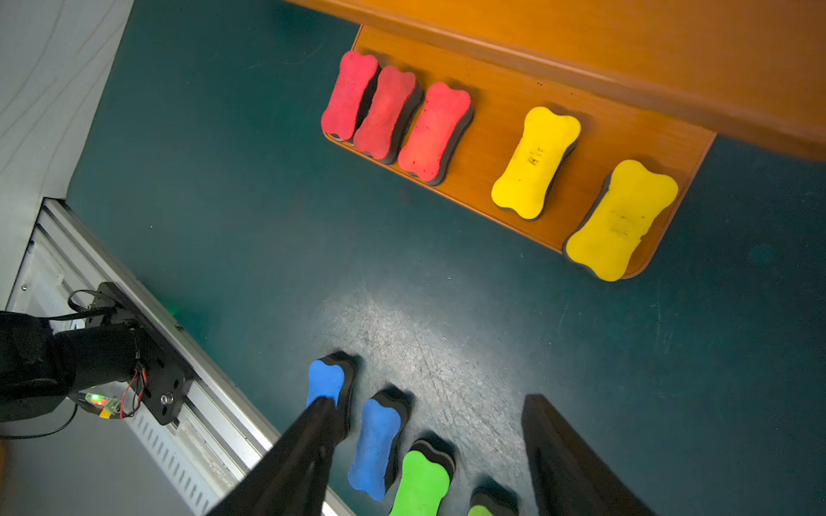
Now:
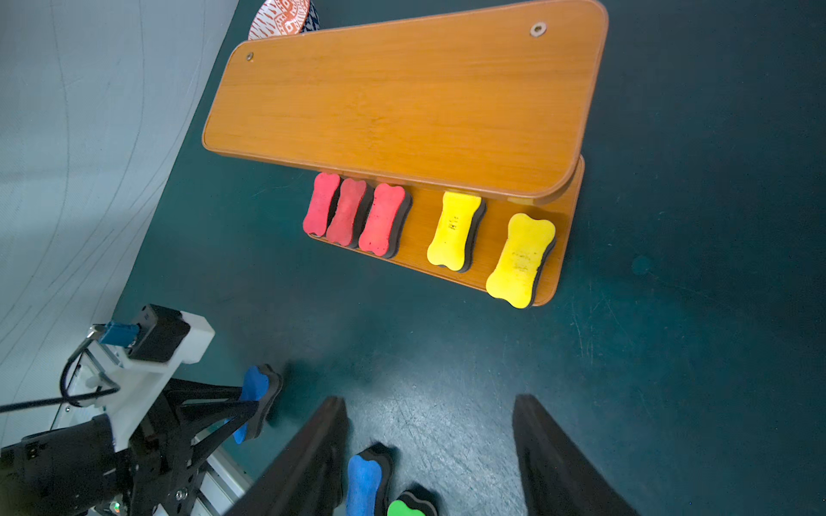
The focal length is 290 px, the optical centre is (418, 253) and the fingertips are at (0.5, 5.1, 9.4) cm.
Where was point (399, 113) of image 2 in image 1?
out of view
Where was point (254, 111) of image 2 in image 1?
out of view
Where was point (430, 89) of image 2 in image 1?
out of view
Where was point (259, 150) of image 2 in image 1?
out of view
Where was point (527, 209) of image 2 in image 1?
[641, 157]
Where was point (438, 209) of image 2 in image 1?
[512, 134]
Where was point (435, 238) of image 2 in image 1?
[506, 171]
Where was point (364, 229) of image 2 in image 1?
[406, 142]
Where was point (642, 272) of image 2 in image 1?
[761, 263]
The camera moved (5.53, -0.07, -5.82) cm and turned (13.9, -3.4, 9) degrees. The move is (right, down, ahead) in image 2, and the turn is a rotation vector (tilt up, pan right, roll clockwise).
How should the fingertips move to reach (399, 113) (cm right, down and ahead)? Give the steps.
Match in image 1: out of view, so can't triangulate
Estimated depth: about 17.1 cm
Right of the camera: about -1.1 cm
Down from the camera: about -7.7 cm
Offset = (right, down, depth) - fingertips = (-1.1, -7.7, 17.1) - (0.5, 5.1, 9.4) = (-1.6, -12.8, 7.7) cm
Between the fingers? no
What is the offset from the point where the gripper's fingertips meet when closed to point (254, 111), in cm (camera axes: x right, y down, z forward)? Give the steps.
Match in image 1: out of view, so can't triangulate
Estimated depth: about 23.1 cm
Right of the camera: about -13.1 cm
Down from the camera: about -10.6 cm
Offset = (right, down, depth) - fingertips = (-13.1, -10.6, 23.1) - (0.5, 5.1, 9.4) = (-13.6, -15.7, 13.7) cm
Between the fingers? no
